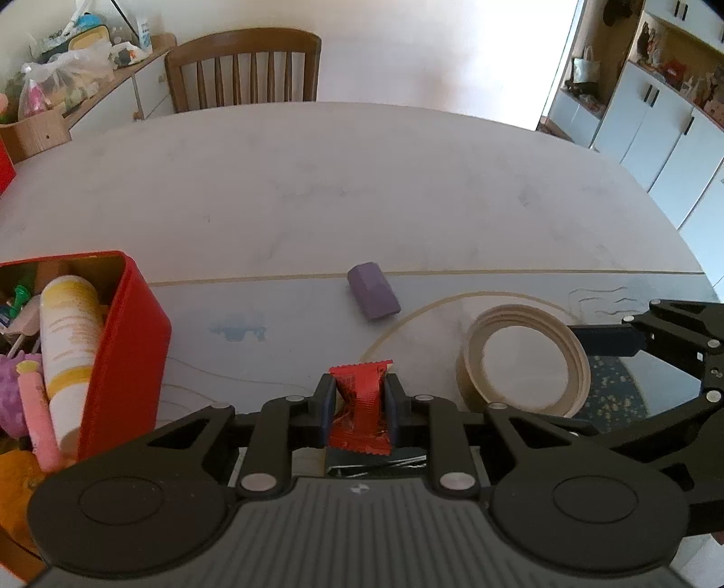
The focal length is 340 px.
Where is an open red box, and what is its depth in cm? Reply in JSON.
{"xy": [131, 335], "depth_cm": 14.3}
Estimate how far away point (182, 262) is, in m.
0.227
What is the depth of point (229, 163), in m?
0.301
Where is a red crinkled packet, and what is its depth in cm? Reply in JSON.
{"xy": [360, 403], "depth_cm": 14.2}
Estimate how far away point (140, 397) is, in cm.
14.5
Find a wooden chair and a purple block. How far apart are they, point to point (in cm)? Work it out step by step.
Wooden chair: at (254, 69), depth ≈ 78.3 cm
Purple block: at (373, 292), depth ≈ 20.9 cm
Offset across the image ≈ 73.9 cm
Depth offset = 78.3 − 20.9 = 57.4 cm
Distance = √(offset across the image² + depth offset²) = √(73.9² + 57.4²) = 93.6 cm
